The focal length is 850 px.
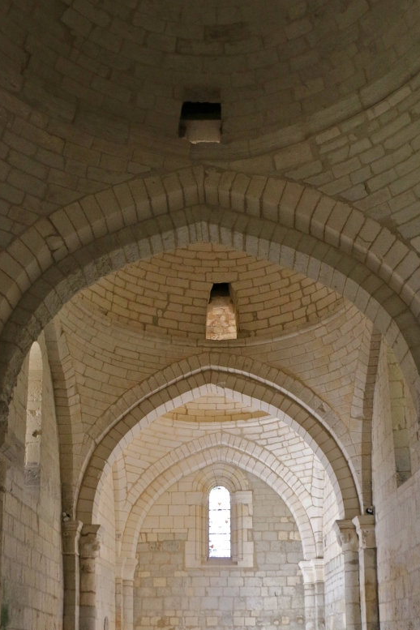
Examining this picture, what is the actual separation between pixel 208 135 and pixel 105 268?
1.89 m

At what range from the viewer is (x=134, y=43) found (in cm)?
959

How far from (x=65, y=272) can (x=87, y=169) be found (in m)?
1.14

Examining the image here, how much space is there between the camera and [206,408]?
17.5 meters

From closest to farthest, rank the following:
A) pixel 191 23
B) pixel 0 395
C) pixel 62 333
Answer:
pixel 0 395 → pixel 191 23 → pixel 62 333

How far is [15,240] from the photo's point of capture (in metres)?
8.48

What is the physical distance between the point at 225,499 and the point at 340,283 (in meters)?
11.3

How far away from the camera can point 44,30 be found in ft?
29.6

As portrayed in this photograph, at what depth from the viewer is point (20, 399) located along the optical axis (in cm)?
1051

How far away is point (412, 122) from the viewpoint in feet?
27.8

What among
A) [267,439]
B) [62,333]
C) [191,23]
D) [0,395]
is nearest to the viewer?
[0,395]

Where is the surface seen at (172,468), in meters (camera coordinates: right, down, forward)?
(-0.82, 3.34, 18.56)

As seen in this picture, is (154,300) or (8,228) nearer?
(8,228)

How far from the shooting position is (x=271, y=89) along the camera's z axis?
9577 millimetres

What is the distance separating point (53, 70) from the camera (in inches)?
357

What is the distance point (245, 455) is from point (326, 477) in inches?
76.4

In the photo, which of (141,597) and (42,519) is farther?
(141,597)

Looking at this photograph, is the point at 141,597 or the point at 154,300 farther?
the point at 141,597

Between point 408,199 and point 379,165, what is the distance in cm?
51

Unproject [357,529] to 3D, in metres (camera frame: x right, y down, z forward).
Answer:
(2.23, 3.26, 12.87)

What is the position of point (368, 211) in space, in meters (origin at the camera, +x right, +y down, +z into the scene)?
(1.63, -1.06, 8.71)

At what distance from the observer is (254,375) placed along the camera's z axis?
1372 centimetres

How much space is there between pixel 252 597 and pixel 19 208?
41.3ft
